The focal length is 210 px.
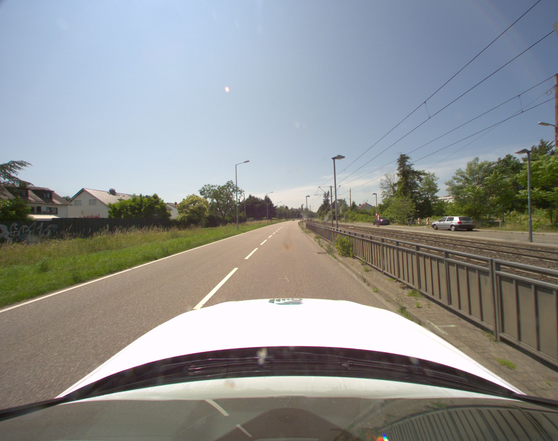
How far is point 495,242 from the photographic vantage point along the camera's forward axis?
34.5 feet

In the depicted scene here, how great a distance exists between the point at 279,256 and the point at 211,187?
137 ft

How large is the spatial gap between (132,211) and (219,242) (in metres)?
30.1

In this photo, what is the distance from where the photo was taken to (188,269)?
21.1 feet

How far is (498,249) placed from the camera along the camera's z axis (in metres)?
8.58

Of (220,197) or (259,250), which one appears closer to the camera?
(259,250)

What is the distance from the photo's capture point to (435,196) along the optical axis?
54.0 meters

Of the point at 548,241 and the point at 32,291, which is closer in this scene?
the point at 32,291

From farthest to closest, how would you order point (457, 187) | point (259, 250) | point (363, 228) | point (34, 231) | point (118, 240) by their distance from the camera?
point (363, 228) → point (457, 187) → point (34, 231) → point (118, 240) → point (259, 250)

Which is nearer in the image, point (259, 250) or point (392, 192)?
point (259, 250)

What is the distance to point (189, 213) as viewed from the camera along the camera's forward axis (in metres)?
30.0

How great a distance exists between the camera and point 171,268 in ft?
21.9

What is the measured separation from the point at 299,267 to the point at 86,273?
597 cm

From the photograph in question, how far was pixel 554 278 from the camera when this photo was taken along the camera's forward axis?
5072mm

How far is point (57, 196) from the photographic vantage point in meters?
44.3

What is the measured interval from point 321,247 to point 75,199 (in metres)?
68.0

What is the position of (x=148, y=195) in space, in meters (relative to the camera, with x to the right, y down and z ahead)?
(-23.37, -4.06, 36.35)

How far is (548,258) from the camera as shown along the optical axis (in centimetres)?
690

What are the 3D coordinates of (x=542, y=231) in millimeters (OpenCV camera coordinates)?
(18711, 877, 15062)

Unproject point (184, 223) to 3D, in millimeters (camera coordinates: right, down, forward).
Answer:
(-16605, 724, 35278)

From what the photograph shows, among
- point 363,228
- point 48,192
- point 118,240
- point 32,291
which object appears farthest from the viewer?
point 48,192

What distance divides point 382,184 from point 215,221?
4742 centimetres

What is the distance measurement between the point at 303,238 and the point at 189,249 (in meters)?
8.27
